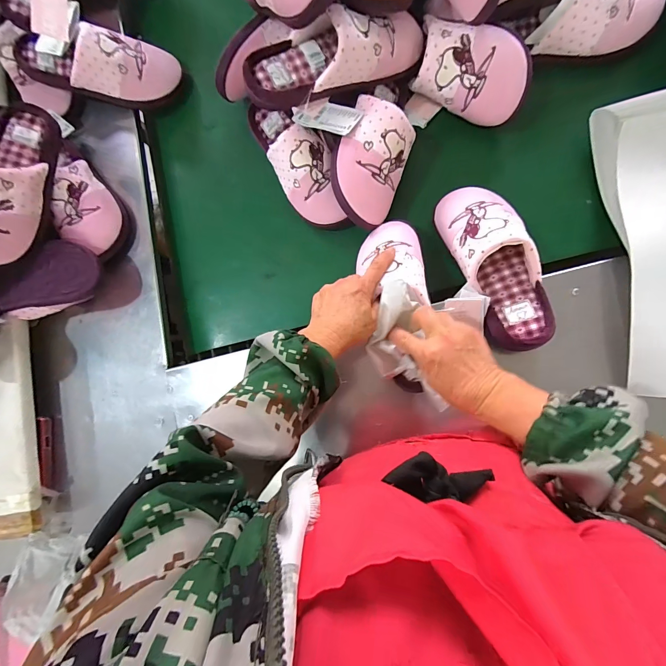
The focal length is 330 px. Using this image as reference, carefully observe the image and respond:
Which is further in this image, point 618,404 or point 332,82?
point 332,82

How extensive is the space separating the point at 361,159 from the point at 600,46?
0.367 m

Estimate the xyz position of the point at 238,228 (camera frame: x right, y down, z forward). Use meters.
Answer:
(-0.162, -0.181, 0.593)

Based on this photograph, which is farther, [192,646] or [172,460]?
[172,460]

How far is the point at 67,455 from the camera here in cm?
58.5

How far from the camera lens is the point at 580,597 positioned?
13.8 centimetres

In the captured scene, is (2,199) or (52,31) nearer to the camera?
(2,199)

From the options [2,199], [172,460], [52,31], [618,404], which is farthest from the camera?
[52,31]

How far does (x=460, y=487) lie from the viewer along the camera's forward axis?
0.734 feet

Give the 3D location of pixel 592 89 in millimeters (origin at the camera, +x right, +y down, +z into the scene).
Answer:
(375, -350, 485)

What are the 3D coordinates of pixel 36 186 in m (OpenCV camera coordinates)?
(-0.410, -0.203, 0.483)

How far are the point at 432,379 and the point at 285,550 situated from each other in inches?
9.46

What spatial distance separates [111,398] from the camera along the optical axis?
1.880 ft

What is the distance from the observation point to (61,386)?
59.4 centimetres

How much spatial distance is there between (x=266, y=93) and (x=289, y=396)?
1.270ft

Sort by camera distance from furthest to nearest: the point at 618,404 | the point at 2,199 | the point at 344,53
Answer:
the point at 2,199, the point at 344,53, the point at 618,404

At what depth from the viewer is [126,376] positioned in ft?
1.850

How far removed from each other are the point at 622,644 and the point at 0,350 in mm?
764

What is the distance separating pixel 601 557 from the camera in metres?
0.157

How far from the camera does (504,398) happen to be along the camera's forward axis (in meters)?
0.315

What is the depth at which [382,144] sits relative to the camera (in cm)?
43.7

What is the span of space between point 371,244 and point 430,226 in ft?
0.345

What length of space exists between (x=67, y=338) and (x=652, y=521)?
0.792m
